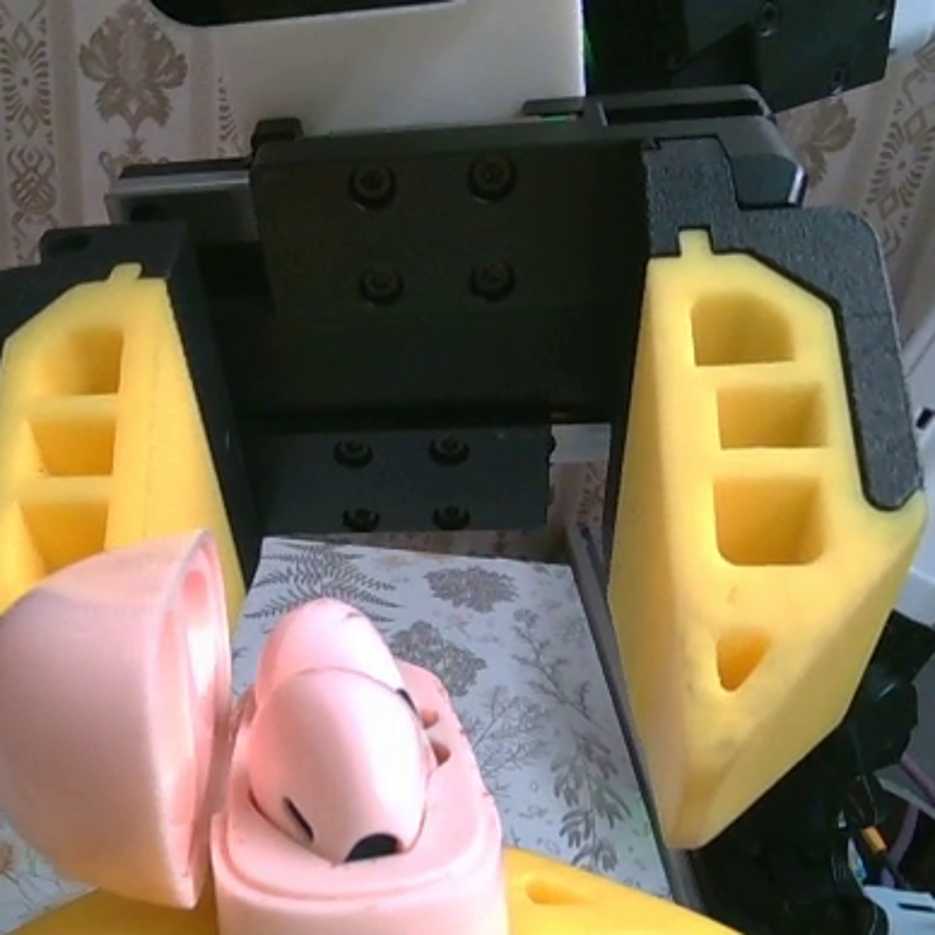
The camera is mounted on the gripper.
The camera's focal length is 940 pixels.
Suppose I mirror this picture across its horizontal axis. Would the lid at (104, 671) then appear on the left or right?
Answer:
left
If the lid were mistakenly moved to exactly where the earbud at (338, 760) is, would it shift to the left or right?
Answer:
right
